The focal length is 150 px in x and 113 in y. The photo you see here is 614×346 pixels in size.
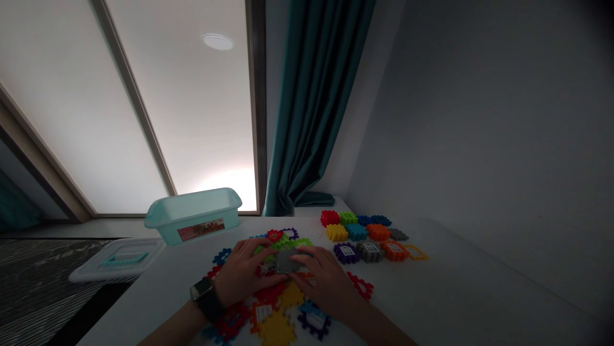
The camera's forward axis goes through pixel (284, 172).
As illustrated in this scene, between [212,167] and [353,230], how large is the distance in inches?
51.26

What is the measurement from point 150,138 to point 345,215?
1364 millimetres

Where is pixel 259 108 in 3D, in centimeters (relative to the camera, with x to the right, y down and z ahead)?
(-15.0, -51.6, 91.4)

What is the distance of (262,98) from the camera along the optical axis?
0.889m

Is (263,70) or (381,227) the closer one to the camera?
(381,227)

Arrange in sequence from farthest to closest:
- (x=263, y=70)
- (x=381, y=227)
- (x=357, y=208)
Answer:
1. (x=357, y=208)
2. (x=263, y=70)
3. (x=381, y=227)

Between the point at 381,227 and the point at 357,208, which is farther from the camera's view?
the point at 357,208

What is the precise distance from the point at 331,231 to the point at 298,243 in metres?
0.112

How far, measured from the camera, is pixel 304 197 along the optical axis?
117.5 cm

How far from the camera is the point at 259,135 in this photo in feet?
3.309

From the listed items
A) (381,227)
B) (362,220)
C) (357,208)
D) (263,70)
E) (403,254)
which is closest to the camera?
(403,254)

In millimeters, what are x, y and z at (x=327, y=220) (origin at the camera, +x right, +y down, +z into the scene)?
(149, 216, 508)

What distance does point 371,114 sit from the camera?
96.1 cm

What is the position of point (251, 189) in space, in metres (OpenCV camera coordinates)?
(-0.304, 0.214, 1.413)

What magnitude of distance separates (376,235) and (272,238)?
0.319 metres

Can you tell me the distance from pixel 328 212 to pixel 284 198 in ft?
2.134

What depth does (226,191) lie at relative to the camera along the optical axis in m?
0.570

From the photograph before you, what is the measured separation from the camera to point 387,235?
45.7 cm

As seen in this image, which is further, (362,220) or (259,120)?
(259,120)

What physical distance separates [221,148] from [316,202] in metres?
0.951

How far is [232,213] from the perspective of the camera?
1.582 ft

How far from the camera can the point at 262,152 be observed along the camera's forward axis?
1.072 m

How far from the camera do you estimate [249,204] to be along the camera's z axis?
5.102 ft
